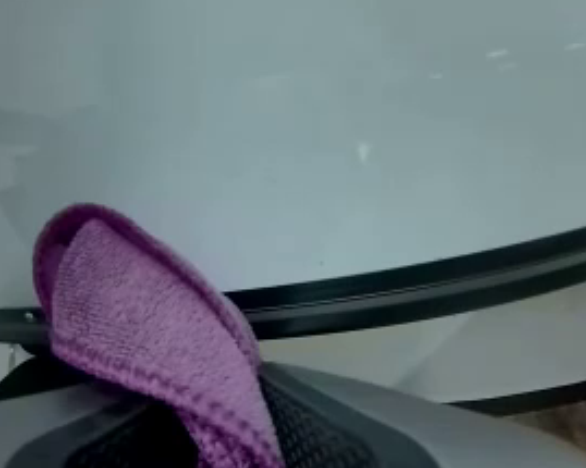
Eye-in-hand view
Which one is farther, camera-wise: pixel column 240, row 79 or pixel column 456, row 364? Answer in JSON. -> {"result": "pixel column 456, row 364"}
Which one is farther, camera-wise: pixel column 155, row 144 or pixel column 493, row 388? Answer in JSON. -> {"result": "pixel column 493, row 388"}
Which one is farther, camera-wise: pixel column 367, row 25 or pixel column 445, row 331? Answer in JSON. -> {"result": "pixel column 445, row 331"}
